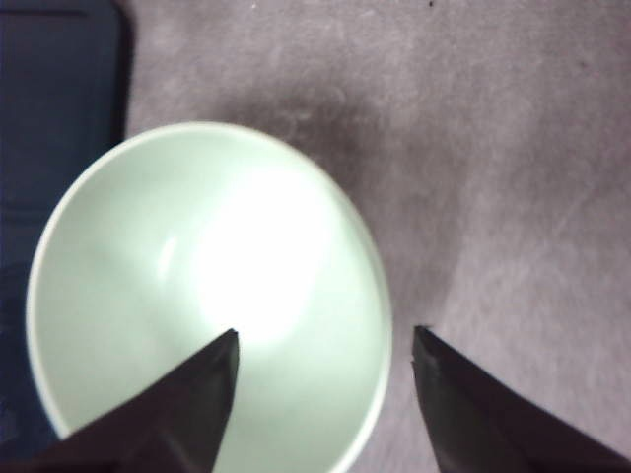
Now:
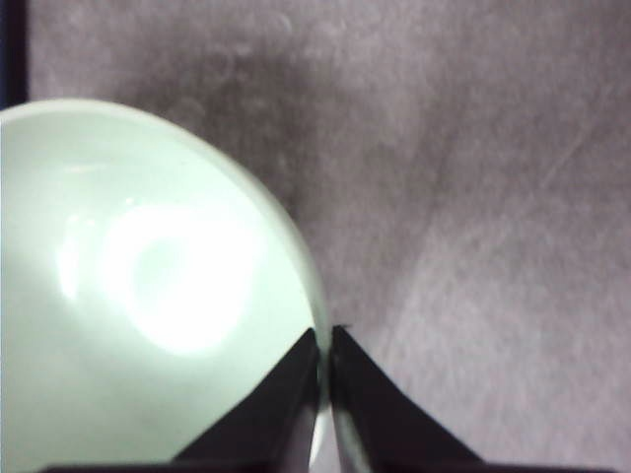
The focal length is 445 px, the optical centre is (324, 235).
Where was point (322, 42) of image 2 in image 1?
[369, 111]
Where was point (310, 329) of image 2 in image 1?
moved
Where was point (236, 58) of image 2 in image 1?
[298, 122]
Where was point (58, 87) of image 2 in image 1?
hidden
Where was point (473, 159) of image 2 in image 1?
[495, 208]
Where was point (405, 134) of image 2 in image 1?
[437, 186]
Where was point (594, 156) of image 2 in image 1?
[599, 209]
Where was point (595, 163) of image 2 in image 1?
[600, 215]
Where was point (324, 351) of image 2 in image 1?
on the gripper
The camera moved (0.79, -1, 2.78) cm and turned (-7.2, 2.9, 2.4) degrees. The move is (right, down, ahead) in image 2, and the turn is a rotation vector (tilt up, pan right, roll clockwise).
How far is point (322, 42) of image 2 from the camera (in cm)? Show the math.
Match in image 1: (369, 111)
Lens distortion: small
Corrected for the turn = (369, 111) rotated by (7.2, -2.9, -2.4) degrees = (341, 47)
Parallax in x = 341 - 322 = 19 px
Pixels from centre = 341 - 324 = 17 px
Depth = (focal length * move right - pixels from centre * move ahead) / parallax = (445 * 0.79 - 17 * 2.78) / 19 = (351.55 - 47.26) / 19 = 304.29 / 19 = 16.0 cm
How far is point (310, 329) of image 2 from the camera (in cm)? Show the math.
Match in image 1: it moved, so can't triangulate
Estimated depth ≈ 12.5 cm
